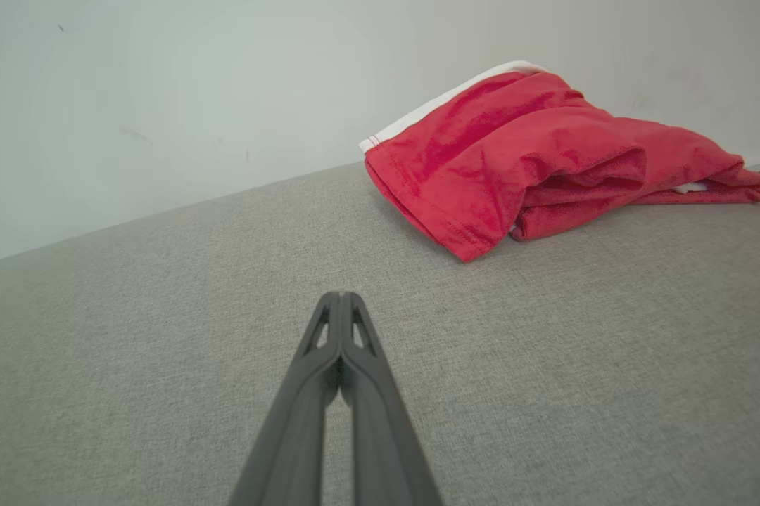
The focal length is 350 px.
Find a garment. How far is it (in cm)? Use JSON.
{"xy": [526, 161], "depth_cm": 20.1}
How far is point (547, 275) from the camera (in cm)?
20.9
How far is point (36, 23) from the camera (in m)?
0.452
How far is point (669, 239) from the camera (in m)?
0.216
